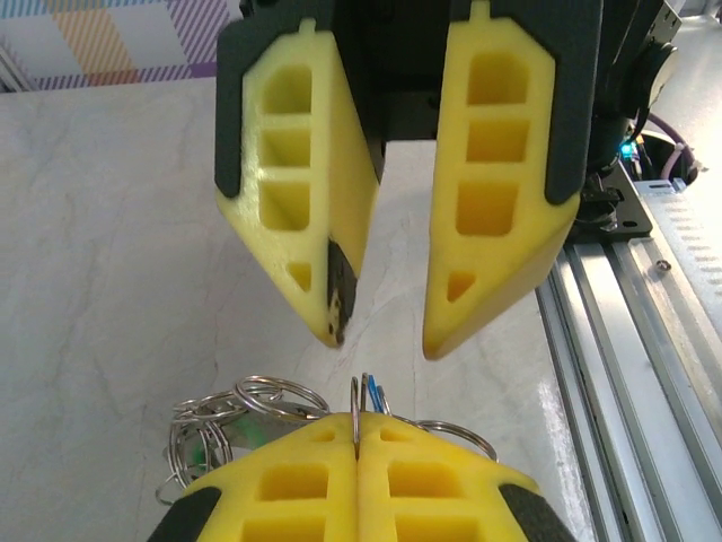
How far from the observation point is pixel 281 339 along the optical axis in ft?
1.080

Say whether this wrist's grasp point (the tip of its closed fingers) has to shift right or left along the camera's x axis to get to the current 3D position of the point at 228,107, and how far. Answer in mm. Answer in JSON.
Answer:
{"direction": "left", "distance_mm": 27}

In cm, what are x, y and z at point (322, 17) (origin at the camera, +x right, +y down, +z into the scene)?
(-0.7, -5.2, 8.9)

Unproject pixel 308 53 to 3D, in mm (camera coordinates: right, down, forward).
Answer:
(-9, -44, 89)

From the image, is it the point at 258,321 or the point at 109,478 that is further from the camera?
the point at 258,321

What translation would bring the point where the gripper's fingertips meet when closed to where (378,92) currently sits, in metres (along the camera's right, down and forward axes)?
(0.006, -0.088, 0.036)

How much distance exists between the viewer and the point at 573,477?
9.85 inches

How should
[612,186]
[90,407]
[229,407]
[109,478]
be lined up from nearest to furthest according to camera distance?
[229,407]
[109,478]
[90,407]
[612,186]

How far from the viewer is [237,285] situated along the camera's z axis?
0.367m

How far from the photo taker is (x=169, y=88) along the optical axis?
60.5 centimetres

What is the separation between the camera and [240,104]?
0.302 feet

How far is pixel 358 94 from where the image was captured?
0.108 metres

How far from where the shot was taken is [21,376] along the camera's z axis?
33.2cm

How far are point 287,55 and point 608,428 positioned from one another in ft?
0.915

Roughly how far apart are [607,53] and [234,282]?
31.7 centimetres

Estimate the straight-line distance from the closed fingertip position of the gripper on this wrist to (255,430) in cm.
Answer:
16.0

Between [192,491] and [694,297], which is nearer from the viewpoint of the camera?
[192,491]

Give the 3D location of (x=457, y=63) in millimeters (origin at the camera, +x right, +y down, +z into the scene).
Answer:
(19, -38, 81)

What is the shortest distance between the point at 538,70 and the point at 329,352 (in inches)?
10.34

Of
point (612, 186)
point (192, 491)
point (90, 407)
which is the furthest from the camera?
point (612, 186)

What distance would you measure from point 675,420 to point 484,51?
28.1cm

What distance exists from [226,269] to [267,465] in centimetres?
32.5

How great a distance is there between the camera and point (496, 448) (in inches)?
10.41

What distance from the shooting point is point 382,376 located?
302 mm

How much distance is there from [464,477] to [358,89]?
8.8 centimetres

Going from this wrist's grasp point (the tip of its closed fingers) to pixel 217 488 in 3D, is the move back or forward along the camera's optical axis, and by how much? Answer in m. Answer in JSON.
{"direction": "back", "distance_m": 0.028}

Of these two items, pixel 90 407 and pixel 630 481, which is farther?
pixel 90 407
